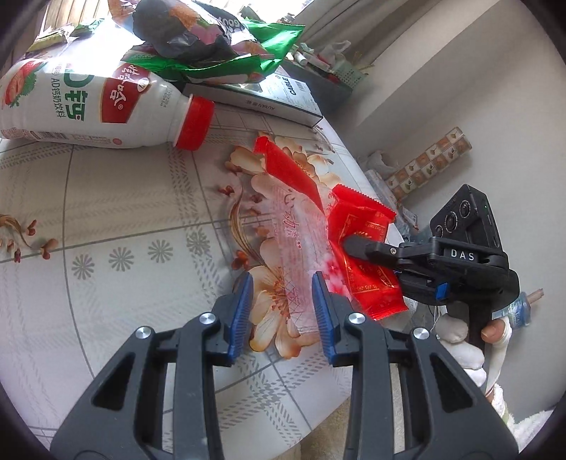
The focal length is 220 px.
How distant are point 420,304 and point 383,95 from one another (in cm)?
132.1

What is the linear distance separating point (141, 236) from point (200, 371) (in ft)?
0.285

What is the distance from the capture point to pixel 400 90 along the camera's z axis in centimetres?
94.4

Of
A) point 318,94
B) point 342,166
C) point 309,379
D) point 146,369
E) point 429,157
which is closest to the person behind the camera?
point 146,369

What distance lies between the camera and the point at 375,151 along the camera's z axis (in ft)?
4.896

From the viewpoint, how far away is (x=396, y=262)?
0.150 meters

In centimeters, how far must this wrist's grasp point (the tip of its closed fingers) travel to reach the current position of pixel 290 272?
2.1

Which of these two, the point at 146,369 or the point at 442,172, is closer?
the point at 146,369

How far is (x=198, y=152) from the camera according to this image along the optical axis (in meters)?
0.158

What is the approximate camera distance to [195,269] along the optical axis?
0.383ft

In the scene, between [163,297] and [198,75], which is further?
[198,75]

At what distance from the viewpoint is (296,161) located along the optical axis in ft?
0.739

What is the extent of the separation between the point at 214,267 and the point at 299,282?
60 mm

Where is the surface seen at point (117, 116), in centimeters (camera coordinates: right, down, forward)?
(-9.7, -6.4, 8.7)

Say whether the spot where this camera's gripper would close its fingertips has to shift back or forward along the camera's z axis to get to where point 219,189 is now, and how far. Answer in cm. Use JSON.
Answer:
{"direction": "forward", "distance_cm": 2.3}

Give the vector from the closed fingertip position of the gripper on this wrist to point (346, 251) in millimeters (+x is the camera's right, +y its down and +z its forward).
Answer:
(49, -15, 35)

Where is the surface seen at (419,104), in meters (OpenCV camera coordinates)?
(0.910, -0.812, 1.089)

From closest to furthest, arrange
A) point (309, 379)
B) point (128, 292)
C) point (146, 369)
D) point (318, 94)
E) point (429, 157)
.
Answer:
point (146, 369) → point (128, 292) → point (309, 379) → point (318, 94) → point (429, 157)

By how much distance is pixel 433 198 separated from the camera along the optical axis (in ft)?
4.399

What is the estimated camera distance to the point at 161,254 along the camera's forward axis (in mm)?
109

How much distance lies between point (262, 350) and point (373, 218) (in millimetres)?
135

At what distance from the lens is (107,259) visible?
0.088 metres

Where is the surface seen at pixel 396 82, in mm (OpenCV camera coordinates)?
(641, -819, 926)

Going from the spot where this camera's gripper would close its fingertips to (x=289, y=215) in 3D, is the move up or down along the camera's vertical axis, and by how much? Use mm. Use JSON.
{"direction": "up", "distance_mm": 43}

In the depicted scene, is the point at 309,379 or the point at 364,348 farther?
the point at 309,379

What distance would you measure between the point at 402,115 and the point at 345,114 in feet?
1.335

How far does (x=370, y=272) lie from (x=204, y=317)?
0.126 metres
